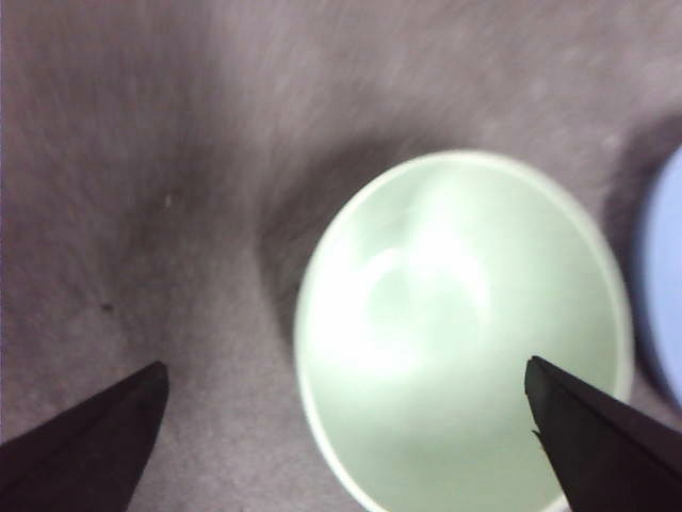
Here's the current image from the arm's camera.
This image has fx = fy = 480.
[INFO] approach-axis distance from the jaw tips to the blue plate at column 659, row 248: 5.8 inches
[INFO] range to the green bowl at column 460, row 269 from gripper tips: 5.2 inches
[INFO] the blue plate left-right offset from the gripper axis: 6.6 inches to the right
